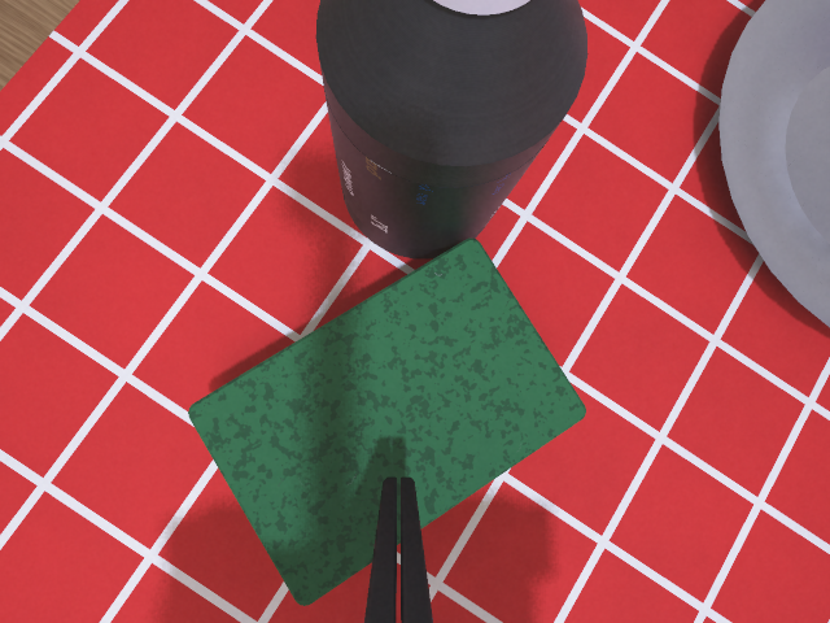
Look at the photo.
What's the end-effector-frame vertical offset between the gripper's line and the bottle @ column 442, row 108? Up 4 inches.
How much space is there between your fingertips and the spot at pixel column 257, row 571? About 3 inches.
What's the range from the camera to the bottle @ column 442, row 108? About 4 inches.
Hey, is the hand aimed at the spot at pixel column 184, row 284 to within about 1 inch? Nope.
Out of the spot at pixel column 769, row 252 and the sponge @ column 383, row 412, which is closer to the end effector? The sponge @ column 383, row 412.
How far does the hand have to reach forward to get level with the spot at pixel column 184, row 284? About 3 inches.
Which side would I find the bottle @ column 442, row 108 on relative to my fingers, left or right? Right.
